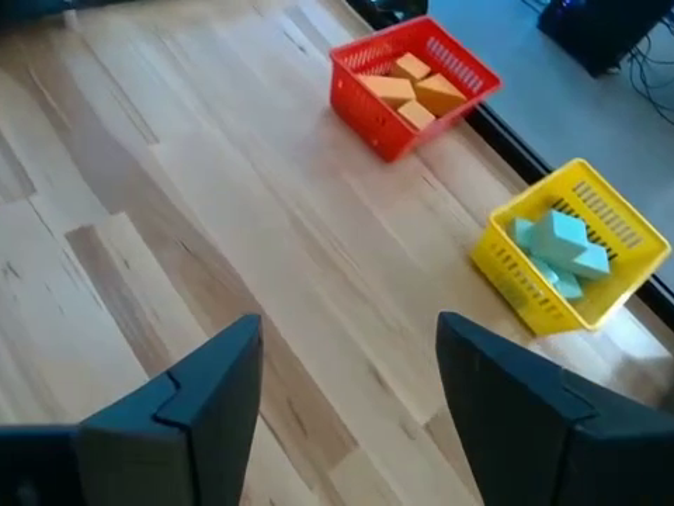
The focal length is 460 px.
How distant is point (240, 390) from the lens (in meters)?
0.083

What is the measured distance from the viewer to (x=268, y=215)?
37.0 centimetres

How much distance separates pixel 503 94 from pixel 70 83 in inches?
84.36

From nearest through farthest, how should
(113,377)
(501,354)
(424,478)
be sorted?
(501,354) < (113,377) < (424,478)

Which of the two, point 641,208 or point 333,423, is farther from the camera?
point 641,208

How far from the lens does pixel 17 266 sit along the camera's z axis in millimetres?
287

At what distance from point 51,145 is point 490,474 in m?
0.379

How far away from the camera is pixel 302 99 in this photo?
1.493 ft

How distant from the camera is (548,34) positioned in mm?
2619

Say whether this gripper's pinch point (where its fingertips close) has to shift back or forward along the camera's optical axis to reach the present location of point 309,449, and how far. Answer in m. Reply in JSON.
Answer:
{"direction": "forward", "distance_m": 0.178}

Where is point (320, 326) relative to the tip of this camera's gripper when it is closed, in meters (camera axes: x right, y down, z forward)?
(-0.017, 0.035, 0.225)

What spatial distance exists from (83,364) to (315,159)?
0.827 ft

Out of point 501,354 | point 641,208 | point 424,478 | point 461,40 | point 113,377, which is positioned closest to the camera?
point 501,354

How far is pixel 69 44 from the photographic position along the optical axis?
398 mm

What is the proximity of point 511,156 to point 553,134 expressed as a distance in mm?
1864

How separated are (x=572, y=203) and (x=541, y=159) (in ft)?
0.206

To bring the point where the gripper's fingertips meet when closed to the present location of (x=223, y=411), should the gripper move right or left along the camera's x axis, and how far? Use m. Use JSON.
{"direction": "left", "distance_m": 0.023}

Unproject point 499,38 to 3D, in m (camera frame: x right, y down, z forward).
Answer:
(0.849, -1.125, 2.439)

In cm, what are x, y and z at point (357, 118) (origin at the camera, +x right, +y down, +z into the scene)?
(1.9, -12.8, 43.8)

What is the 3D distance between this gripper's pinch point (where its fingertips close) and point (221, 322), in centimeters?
22.1

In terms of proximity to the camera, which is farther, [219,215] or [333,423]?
[219,215]

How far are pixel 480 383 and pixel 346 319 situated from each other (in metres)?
0.262

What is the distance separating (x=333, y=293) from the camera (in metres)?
0.351

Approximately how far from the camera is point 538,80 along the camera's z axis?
2.323 meters

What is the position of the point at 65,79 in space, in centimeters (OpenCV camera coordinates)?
(-23.3, -14.9, 37.7)

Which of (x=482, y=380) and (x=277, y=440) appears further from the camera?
(x=277, y=440)

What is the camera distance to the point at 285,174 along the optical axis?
1.303ft
